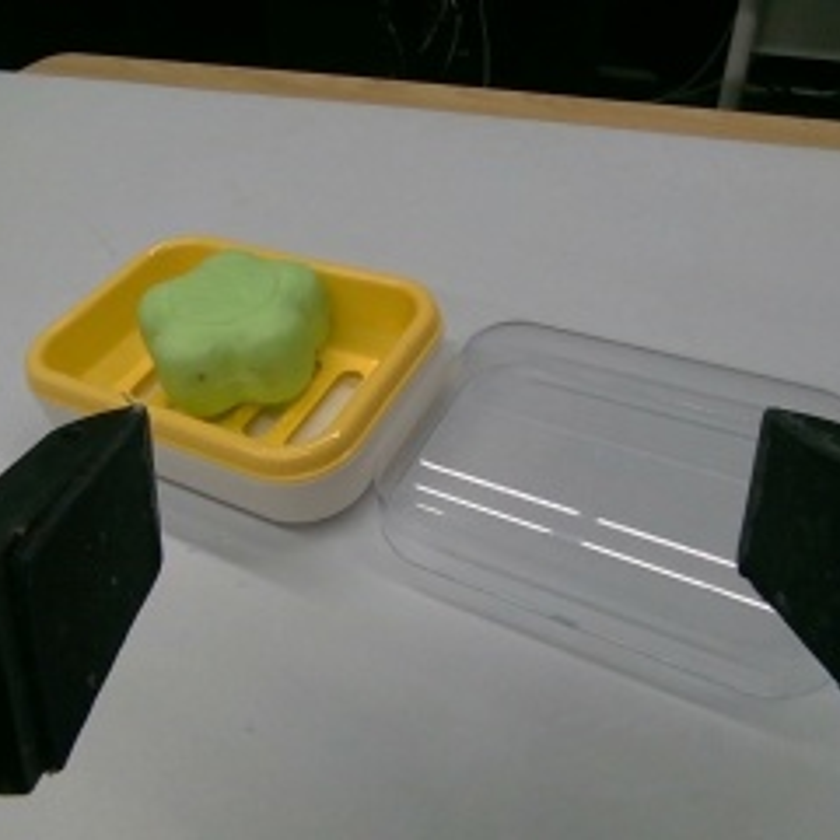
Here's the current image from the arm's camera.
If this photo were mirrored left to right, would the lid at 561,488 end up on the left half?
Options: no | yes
yes
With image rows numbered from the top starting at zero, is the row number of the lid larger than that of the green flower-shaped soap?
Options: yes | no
yes
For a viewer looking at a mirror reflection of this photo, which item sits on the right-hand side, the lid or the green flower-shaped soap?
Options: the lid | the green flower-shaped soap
the green flower-shaped soap
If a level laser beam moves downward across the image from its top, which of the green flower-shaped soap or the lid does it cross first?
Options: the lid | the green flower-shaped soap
the green flower-shaped soap
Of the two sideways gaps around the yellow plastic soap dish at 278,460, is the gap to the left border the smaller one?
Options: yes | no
yes
